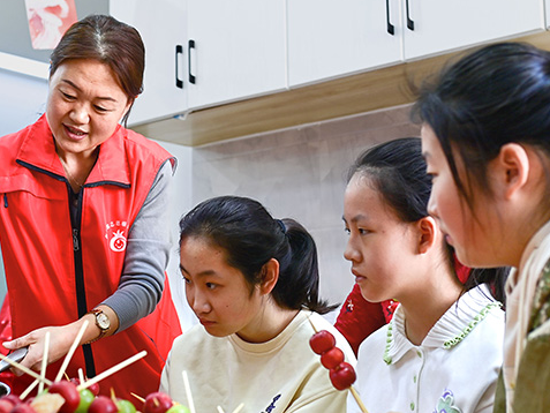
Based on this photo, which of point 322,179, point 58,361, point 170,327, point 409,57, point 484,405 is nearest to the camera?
point 484,405

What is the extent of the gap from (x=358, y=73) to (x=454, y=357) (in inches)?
57.1

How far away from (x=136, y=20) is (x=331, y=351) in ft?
8.38

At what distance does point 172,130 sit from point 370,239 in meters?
1.98

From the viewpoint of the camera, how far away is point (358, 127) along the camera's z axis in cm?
318

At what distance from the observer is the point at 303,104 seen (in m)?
3.08

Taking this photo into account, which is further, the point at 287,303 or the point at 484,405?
the point at 287,303

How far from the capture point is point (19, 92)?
21.5 ft

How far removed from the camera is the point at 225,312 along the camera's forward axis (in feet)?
6.14

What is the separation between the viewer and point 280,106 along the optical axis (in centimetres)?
310

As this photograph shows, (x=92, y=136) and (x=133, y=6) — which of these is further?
(x=133, y=6)

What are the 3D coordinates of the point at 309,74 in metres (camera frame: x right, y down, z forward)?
(0.11, -0.44, 2.85)

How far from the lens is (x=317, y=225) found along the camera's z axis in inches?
128

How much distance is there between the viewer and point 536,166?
0.99 meters

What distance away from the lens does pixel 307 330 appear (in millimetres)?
1892

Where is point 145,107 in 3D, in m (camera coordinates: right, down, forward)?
(-0.52, -0.40, 3.32)

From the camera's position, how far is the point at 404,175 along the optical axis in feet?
5.22

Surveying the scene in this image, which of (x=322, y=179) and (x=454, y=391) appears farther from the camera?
(x=322, y=179)

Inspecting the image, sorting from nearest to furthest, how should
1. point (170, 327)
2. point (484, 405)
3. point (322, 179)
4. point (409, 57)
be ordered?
point (484, 405) < point (170, 327) < point (409, 57) < point (322, 179)

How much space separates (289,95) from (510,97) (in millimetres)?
2007

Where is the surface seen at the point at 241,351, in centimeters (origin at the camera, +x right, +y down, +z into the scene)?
(-8, 34, 195)

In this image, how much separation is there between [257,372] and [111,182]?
1.85 ft

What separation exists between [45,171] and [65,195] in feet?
0.24
